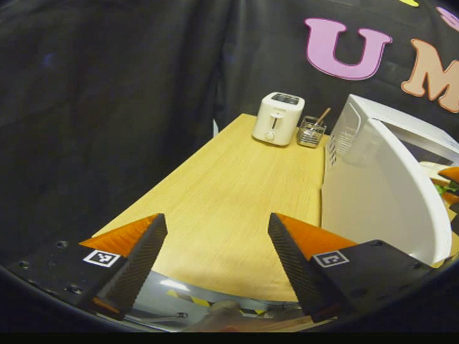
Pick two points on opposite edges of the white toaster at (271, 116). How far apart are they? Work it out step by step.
Real size ~ 12.3 cm
Edges: (257, 112), (297, 124)
Size in the image = sqrt((297 - 257)**2 + (124 - 112)**2) = 42 px
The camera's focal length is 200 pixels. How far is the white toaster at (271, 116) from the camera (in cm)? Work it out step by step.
Distance from the camera = focal length * real size / size in the image = 200 * 12.3 / 42 = 58.6 cm
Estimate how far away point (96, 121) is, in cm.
38.3
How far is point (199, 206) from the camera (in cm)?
36.3
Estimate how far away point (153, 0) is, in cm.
34.4
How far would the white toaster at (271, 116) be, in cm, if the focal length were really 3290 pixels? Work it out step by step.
Distance from the camera = focal length * real size / size in the image = 3290 * 12.3 / 42 = 963.5 cm
